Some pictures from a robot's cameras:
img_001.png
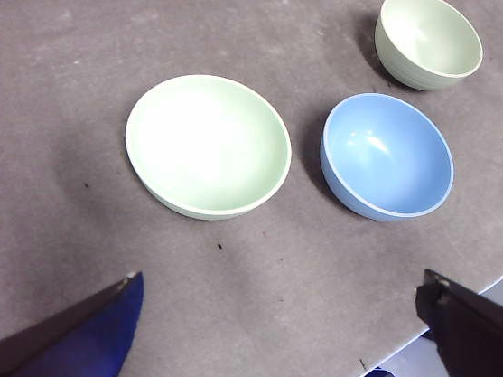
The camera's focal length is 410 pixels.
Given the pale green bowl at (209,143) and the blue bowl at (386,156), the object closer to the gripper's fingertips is the pale green bowl.
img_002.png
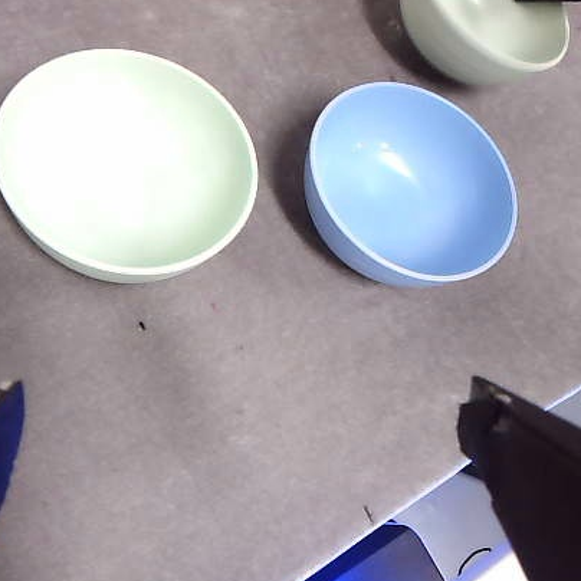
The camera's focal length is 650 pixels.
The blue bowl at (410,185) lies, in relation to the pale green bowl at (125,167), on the right side of it in the image.
